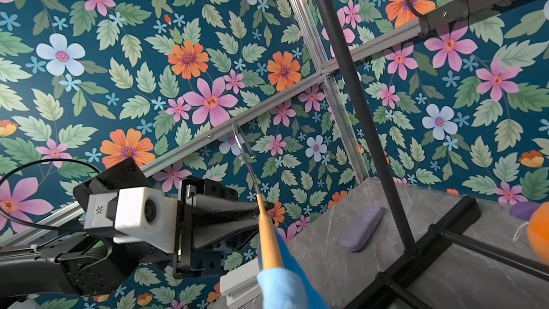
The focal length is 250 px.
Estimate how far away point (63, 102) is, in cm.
57.8
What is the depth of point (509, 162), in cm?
51.7
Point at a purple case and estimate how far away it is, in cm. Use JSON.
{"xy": [352, 240], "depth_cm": 64.1}
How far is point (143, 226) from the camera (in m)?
0.191
